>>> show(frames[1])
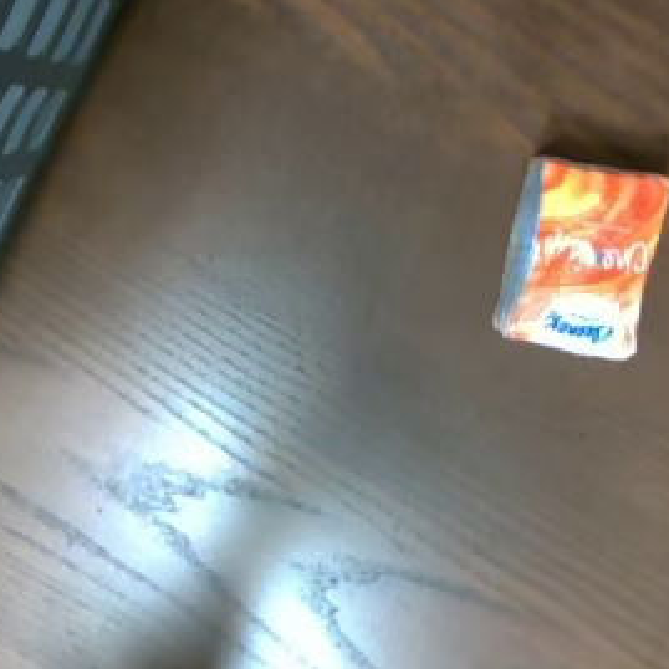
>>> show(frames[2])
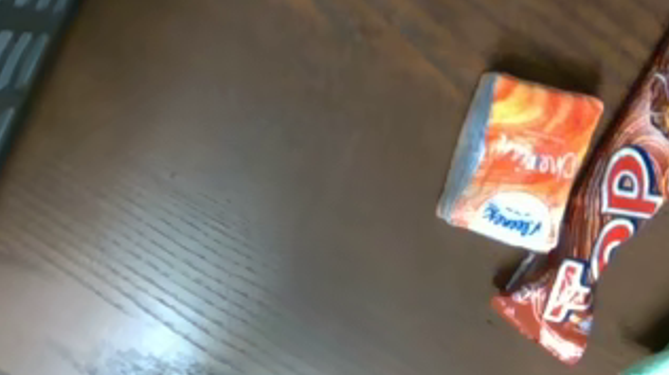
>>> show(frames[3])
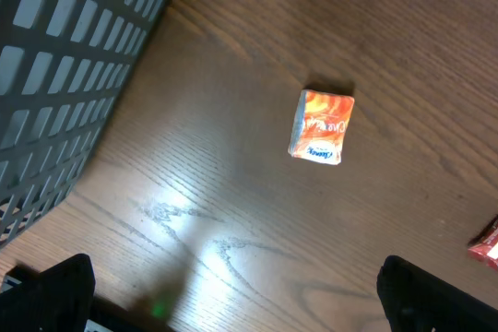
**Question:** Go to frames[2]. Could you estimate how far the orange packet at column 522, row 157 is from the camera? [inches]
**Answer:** 12.2 inches

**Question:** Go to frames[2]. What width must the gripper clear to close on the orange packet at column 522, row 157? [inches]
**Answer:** 2.3 inches

